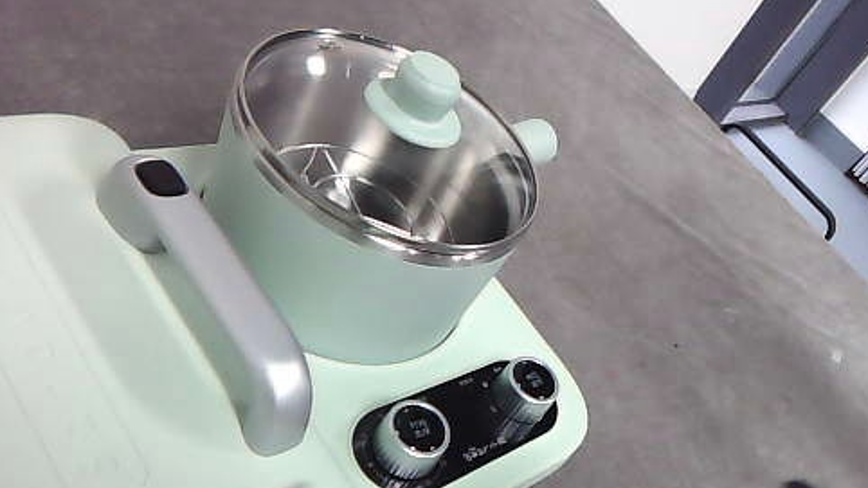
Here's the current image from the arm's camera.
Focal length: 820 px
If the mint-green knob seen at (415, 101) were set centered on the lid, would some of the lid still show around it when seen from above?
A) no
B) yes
B
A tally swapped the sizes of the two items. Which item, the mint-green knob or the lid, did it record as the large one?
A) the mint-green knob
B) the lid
A
